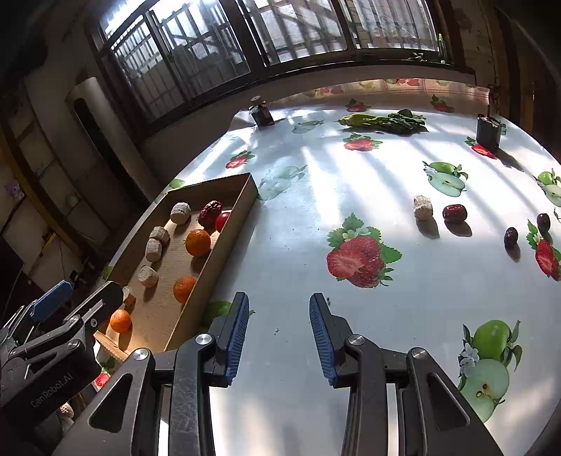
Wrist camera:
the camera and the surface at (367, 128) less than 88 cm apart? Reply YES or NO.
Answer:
YES
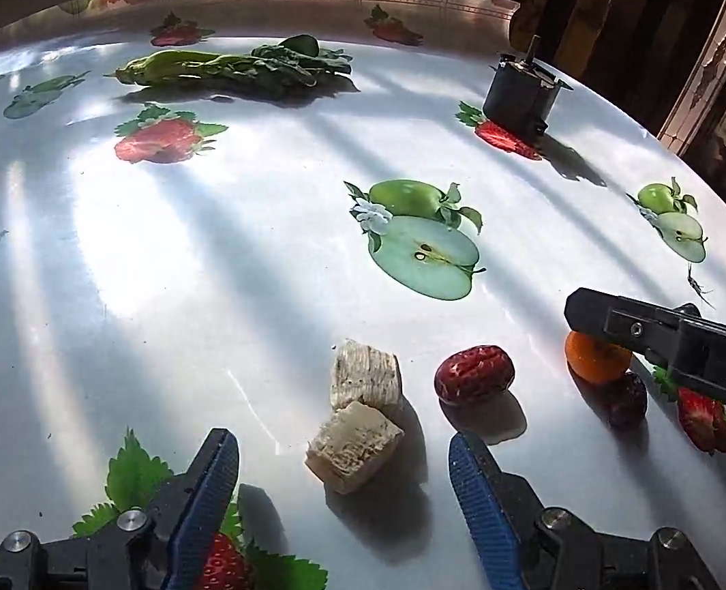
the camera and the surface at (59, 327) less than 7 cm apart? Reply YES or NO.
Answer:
NO
